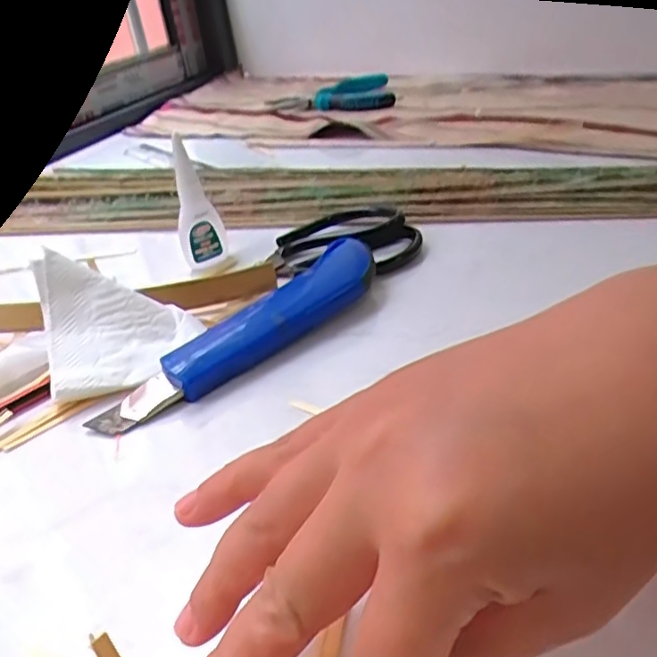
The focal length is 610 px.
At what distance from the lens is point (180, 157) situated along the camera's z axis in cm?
37.5

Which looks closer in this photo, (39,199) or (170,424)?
(170,424)

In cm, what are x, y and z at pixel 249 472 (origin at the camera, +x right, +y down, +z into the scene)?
(-2.4, 4.3, 18.3)

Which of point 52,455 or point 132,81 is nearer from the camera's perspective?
point 52,455

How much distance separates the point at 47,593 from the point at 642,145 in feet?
1.654

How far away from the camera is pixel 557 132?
0.505m

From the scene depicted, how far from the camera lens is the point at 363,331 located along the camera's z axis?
12.82 inches

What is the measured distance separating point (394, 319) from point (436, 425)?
0.658 ft

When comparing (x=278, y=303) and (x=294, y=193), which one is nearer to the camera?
(x=278, y=303)

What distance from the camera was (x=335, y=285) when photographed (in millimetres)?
328

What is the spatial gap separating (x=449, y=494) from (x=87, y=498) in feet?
0.605

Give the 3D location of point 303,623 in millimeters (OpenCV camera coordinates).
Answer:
(-6, 72, 149)

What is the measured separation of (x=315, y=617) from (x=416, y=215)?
0.319 meters

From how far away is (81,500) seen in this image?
25.3 cm

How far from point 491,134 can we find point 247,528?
18.96 inches

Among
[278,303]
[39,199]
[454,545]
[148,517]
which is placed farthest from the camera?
[39,199]

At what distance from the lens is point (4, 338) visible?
346mm

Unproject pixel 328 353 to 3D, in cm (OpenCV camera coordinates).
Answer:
(0.0, 1.3, 31.5)

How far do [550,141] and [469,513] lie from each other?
460 millimetres

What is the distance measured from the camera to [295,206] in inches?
18.00

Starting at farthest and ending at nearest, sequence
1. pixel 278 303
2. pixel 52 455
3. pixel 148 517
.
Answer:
pixel 278 303
pixel 52 455
pixel 148 517

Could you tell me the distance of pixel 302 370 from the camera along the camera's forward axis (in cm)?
30.8

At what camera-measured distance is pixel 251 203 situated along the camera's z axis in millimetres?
468
